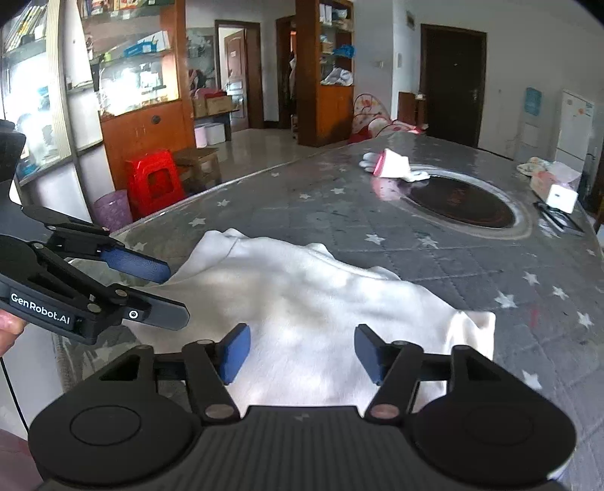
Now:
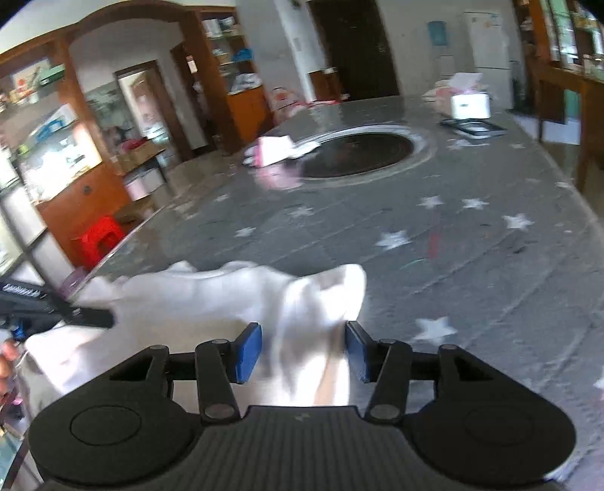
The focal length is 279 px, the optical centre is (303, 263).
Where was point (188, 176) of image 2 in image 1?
[249, 143]
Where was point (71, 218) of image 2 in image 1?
[131, 141]
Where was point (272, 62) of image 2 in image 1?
[370, 68]
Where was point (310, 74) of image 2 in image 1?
[401, 93]
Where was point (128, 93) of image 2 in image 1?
[222, 44]
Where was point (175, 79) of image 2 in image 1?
[272, 48]
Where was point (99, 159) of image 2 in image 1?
[177, 96]
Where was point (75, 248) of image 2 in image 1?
[126, 171]
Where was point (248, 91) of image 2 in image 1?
[339, 87]
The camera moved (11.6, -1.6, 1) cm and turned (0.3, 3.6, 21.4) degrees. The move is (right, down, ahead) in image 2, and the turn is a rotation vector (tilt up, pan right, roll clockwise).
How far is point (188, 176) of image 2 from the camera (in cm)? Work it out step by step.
In image 1: (249, 143)
Lens distortion: too large to triangulate
Depth by eye ~ 346.7 cm
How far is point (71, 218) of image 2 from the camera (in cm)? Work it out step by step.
In image 1: (131, 141)
Lens distortion: too large to triangulate
Depth by eye ~ 141.7 cm
